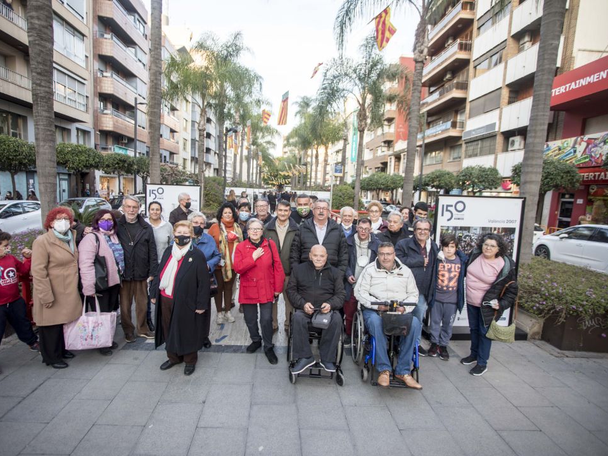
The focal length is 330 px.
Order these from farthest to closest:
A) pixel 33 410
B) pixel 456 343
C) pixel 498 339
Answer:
pixel 456 343
pixel 498 339
pixel 33 410

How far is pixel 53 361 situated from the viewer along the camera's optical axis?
3897 millimetres

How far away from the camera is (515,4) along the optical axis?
23.7m

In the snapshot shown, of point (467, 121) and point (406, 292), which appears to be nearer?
point (406, 292)

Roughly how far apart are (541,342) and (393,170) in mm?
42678

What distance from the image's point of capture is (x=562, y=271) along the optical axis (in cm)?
667

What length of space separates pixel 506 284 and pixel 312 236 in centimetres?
255

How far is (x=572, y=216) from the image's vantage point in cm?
1967

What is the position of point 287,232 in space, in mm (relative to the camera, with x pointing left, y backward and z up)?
(260, -5079, -75)

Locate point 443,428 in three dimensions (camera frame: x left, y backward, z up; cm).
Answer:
(-134, -328, -195)

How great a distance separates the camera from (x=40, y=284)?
3.64m

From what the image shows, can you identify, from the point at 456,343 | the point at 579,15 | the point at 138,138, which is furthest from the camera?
the point at 138,138

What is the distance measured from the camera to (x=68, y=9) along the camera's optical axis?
22085 mm

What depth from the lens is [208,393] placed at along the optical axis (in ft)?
11.8

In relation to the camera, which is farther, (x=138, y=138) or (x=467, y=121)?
(x=138, y=138)

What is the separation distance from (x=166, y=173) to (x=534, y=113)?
26633 mm

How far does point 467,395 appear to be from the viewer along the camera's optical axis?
12.7ft

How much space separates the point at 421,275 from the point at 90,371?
442cm

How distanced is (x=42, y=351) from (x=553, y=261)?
31.7 ft

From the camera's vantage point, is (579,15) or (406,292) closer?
(406,292)

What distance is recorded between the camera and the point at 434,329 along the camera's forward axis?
478 cm

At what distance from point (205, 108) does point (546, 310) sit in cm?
2079

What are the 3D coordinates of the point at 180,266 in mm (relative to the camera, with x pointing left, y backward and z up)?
(1498, -3931, -465)
